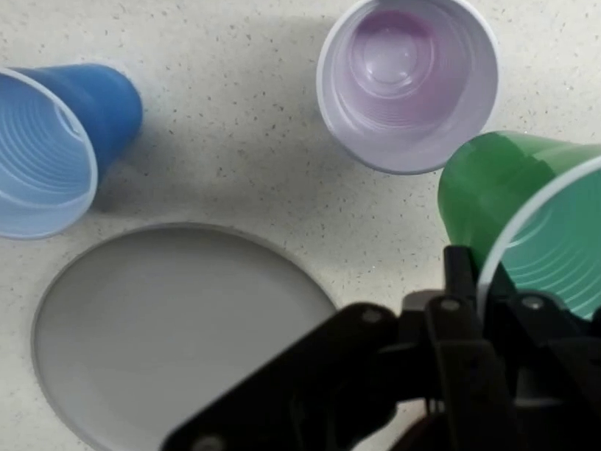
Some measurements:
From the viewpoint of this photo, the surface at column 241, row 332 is 464 millimeters away.
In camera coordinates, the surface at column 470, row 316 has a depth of 120 millimeters.
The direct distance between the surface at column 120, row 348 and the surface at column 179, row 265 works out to 99 millimeters.
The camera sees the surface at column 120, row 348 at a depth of 479 millimeters.
